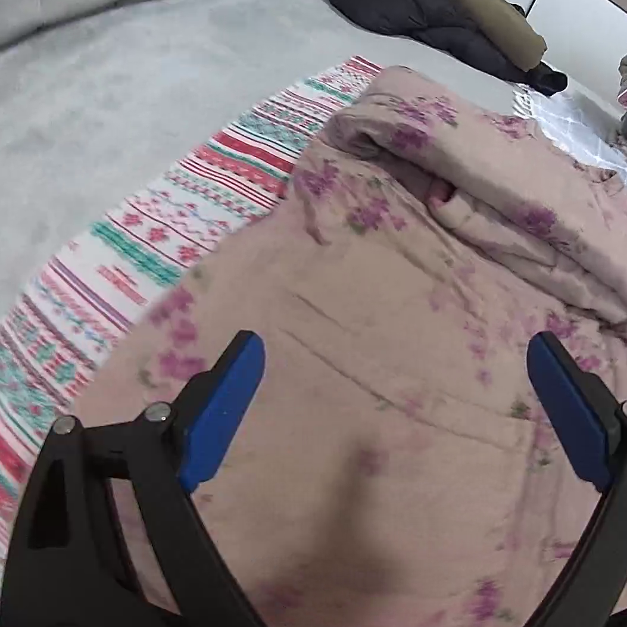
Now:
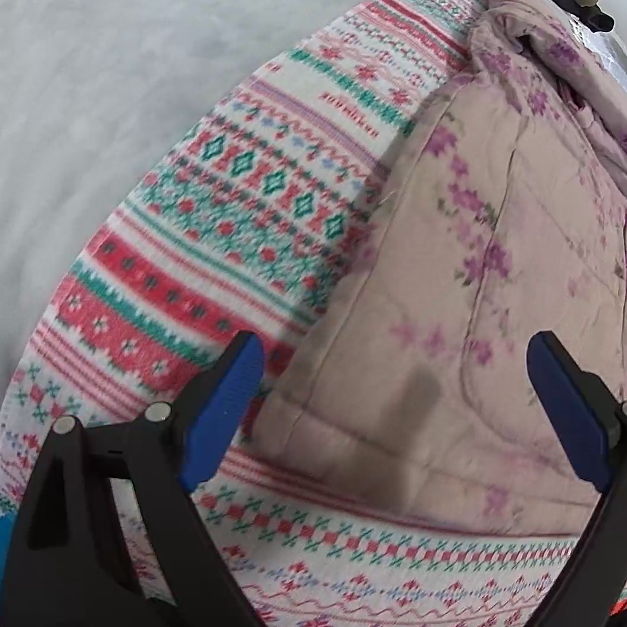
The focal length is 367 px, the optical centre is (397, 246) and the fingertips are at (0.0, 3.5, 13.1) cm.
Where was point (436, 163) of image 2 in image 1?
[154, 332]
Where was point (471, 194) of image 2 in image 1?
[194, 362]
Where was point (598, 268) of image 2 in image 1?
[464, 420]
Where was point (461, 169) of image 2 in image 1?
[187, 335]
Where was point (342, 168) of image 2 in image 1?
[101, 339]
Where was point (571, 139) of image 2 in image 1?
[421, 249]
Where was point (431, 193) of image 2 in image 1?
[135, 365]
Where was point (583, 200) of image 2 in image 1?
[438, 329]
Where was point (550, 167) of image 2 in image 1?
[362, 301]
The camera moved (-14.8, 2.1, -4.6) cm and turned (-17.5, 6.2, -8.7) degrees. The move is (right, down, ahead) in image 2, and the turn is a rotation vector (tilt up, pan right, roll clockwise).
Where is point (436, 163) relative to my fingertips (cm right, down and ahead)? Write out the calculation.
In image 1: (154, 332)
Lens distortion: too large to triangulate
Depth by eye ≈ 17.7 cm
Right of the camera = (x − centre x) × depth / focal length = (436 − 397) × 17.7 / 367 = 1.9 cm
Down from the camera = (y − centre y) × depth / focal length = (163 − 246) × 17.7 / 367 = -4.0 cm
Offset = (right, down, depth) − fingertips = (1.9, -4.0, 17.7) − (0.0, 3.5, 13.1) = (1.9, -7.5, 4.6) cm
Between the fingers? no
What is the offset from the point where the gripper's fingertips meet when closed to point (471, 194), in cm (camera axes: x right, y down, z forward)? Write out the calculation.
In image 1: (194, 362)
Lens distortion: too large to triangulate
Depth by eye ≈ 18.3 cm
Right of the camera = (x − centre x) × depth / focal length = (471 − 397) × 18.3 / 367 = 3.7 cm
Down from the camera = (y − centre y) × depth / focal length = (194 − 246) × 18.3 / 367 = -2.6 cm
Offset = (right, down, depth) − fingertips = (3.7, -2.6, 18.3) − (0.0, 3.5, 13.1) = (3.7, -6.1, 5.2) cm
Between the fingers? no
